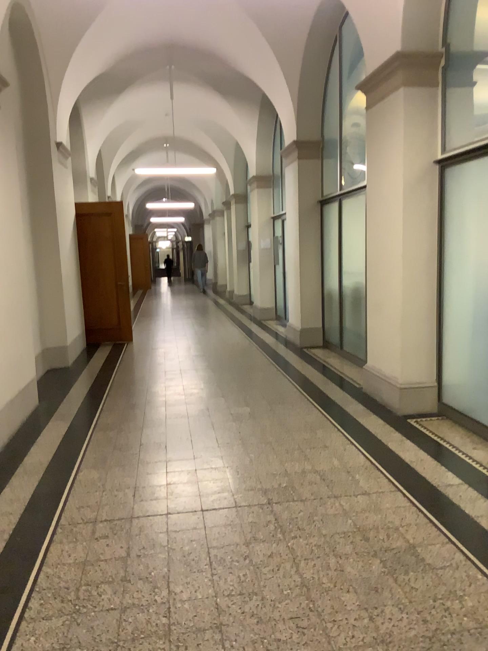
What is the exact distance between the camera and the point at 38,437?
4391 mm

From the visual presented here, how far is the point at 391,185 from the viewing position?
4.77 m

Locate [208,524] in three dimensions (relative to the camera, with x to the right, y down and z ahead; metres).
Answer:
(-0.20, 1.09, 2.95)

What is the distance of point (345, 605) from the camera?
2254mm

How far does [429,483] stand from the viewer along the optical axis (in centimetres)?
335

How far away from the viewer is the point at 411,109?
4531mm

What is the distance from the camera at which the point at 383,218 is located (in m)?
4.93

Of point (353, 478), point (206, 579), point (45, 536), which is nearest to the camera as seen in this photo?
point (206, 579)

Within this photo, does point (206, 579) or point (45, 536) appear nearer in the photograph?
point (206, 579)

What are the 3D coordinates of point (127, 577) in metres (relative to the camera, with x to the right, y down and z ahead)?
(-0.54, 1.17, 2.50)

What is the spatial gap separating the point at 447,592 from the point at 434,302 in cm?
299

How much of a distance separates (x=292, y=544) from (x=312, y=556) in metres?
0.15

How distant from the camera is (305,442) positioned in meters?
4.13

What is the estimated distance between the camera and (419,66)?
14.7 ft

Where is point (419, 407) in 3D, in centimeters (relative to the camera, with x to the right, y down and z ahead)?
(152, 73, 472)

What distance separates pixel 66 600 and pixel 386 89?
449cm

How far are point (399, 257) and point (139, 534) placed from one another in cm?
314

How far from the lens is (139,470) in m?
3.69

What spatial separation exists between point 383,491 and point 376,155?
311 centimetres

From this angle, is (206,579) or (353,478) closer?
(206,579)

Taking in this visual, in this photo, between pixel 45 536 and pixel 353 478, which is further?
pixel 353 478

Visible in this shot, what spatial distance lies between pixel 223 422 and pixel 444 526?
220 cm

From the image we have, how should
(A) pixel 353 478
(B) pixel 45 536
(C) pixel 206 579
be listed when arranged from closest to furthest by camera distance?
1. (C) pixel 206 579
2. (B) pixel 45 536
3. (A) pixel 353 478
